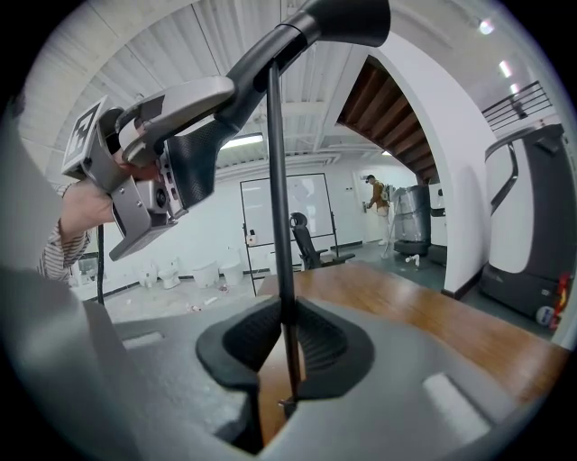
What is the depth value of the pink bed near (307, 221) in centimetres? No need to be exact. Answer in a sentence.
I don't see a pink bed.
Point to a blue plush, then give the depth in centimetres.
I don't see a blue plush.
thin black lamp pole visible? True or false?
true
